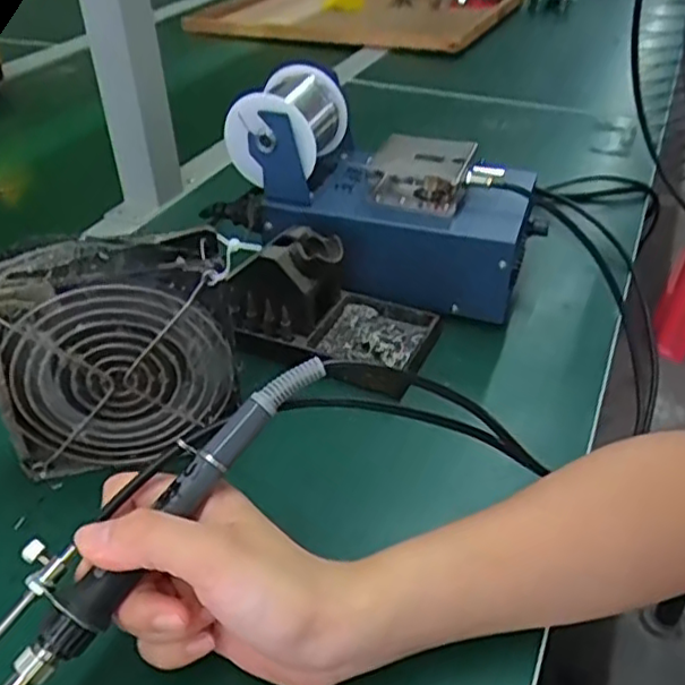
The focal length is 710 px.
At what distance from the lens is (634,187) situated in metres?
0.676

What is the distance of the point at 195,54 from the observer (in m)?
1.244

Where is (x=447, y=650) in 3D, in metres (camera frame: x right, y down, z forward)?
(0.045, 0.132, 0.301)

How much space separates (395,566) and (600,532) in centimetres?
9.1

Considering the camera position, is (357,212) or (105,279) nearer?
(105,279)

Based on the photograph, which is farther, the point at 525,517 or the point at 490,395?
the point at 490,395

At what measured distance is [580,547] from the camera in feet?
0.979

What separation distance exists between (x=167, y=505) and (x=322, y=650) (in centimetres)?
8.0

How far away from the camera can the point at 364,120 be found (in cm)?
98.1

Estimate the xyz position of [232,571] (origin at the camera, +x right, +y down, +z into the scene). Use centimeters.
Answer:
(-3.9, 8.2, 25.3)

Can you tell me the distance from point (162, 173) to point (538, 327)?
1.174 ft

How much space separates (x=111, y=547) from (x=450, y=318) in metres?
0.299

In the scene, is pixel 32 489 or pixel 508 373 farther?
pixel 508 373

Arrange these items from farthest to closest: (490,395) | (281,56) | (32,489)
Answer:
(281,56)
(490,395)
(32,489)

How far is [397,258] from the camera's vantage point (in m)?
0.509

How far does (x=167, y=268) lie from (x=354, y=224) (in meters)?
0.189

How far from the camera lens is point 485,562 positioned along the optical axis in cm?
28.8

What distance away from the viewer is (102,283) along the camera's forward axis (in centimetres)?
32.8

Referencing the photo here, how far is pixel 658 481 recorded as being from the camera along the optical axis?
1.022 feet

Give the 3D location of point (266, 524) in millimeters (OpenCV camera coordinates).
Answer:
(-31, 74, 285)

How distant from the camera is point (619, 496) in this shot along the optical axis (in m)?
0.309

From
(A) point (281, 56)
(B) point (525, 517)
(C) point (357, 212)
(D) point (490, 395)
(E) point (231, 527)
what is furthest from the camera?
(A) point (281, 56)

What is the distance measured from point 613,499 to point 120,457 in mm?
253
